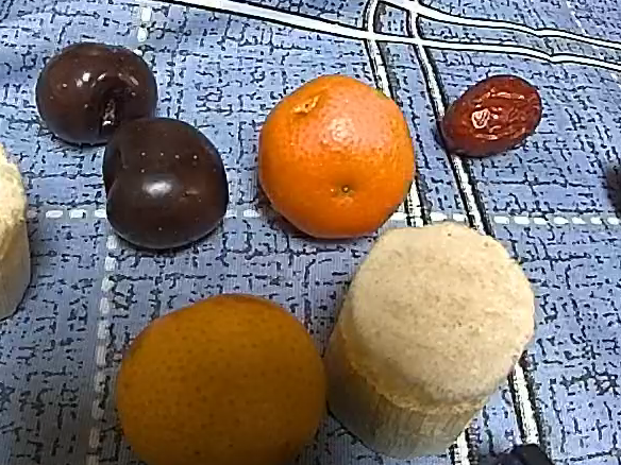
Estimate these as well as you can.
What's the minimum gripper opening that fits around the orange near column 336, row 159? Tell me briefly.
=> The orange near column 336, row 159 is approximately 0.031 metres in width.
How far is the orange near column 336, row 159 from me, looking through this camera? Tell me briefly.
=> Along the camera's viewing axis, the orange near column 336, row 159 is 0.121 metres out.
